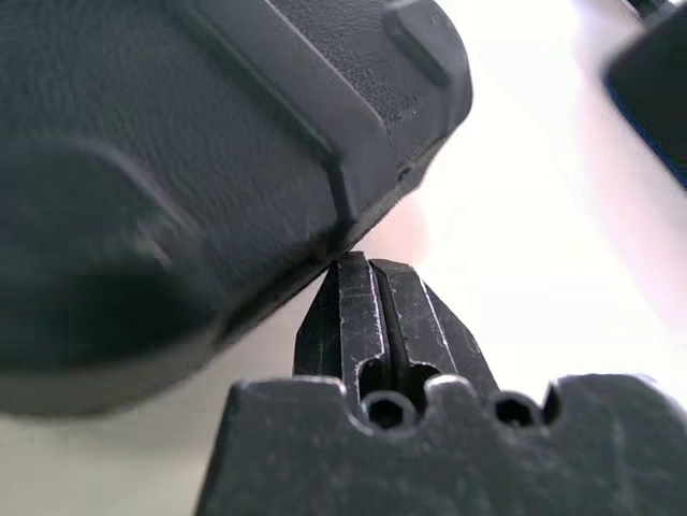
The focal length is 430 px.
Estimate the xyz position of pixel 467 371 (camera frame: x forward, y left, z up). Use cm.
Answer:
(6.1, -1.9, -1.7)

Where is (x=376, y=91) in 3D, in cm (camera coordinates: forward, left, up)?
(7.9, -0.7, 3.0)

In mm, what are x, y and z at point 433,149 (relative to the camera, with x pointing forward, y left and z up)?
(99, -22, 24)

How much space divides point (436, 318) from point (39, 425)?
0.076 m

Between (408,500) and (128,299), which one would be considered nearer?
(408,500)

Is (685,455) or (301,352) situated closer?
(685,455)

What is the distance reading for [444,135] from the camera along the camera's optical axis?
102mm

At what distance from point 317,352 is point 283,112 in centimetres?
3.8

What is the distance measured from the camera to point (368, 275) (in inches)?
3.15

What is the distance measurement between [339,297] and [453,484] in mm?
38

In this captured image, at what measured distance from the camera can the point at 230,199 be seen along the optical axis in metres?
0.071

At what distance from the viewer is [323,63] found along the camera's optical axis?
0.071 metres

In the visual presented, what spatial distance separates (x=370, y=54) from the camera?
8.2 cm

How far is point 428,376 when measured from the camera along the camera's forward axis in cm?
6.2

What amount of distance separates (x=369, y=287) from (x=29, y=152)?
0.193 feet

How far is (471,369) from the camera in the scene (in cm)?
6.1

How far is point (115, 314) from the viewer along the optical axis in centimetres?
7.0

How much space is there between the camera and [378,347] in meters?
0.064

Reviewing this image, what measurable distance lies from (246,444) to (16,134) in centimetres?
5.9

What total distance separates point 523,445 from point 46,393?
7.9cm

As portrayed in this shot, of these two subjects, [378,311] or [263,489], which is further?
[378,311]
